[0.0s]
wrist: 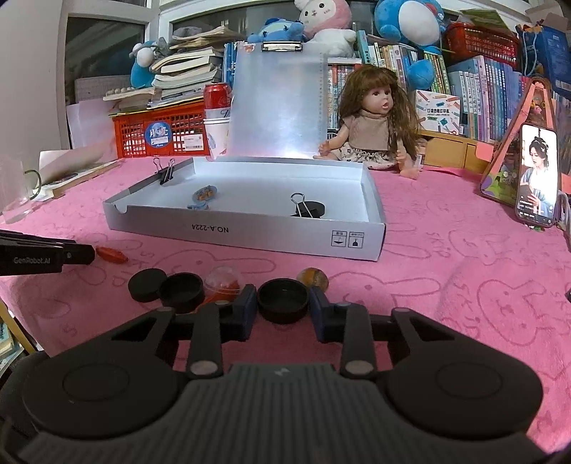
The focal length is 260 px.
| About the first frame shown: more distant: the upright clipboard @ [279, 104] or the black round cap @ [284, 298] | upright clipboard |
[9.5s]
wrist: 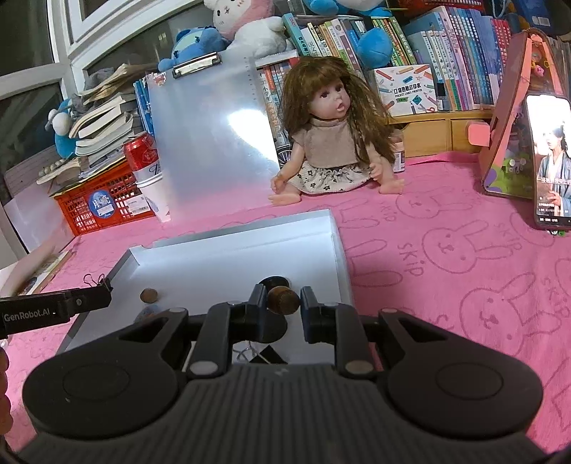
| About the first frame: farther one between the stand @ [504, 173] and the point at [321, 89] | point at [321, 89] |
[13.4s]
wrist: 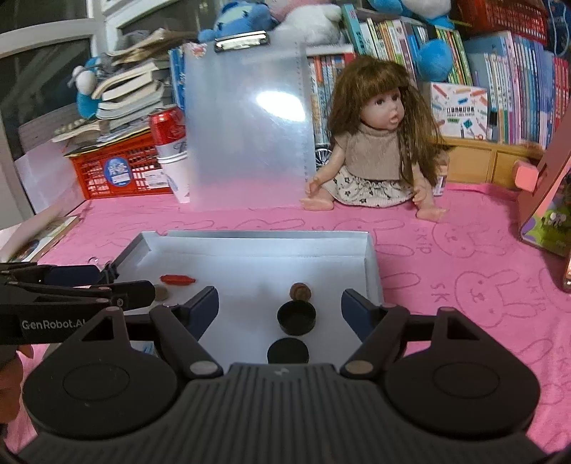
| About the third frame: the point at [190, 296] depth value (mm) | 271 |
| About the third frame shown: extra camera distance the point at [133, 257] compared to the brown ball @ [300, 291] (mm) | 74 |
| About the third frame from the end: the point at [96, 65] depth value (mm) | 585 |
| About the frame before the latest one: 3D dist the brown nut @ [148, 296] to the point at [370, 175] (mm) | 362 |
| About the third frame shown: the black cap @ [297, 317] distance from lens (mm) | 226 |
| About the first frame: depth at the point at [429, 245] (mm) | 247 |
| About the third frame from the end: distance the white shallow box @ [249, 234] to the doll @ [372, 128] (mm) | 404 |
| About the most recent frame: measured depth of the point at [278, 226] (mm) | 380 |
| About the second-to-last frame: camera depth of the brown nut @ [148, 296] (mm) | 282 |
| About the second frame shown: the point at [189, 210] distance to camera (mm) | 477 |
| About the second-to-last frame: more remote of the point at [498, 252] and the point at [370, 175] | point at [370, 175] |
